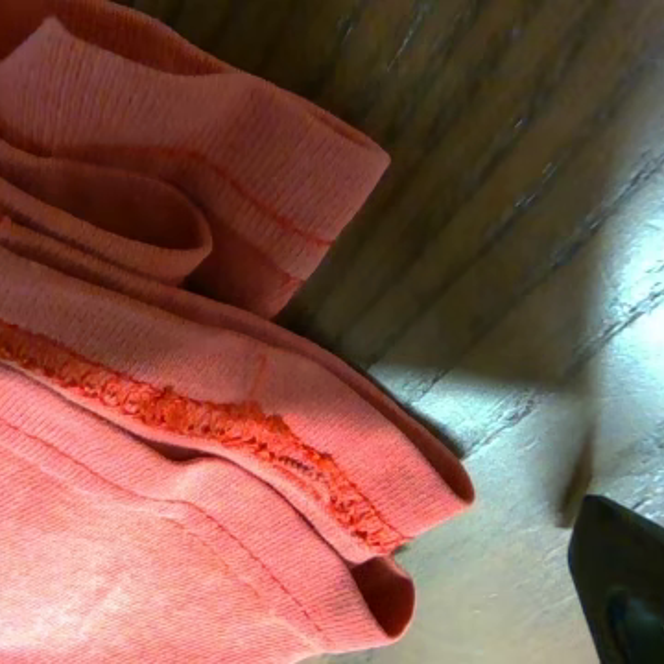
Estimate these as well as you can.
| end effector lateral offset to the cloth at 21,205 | Left by 0.024 metres. |
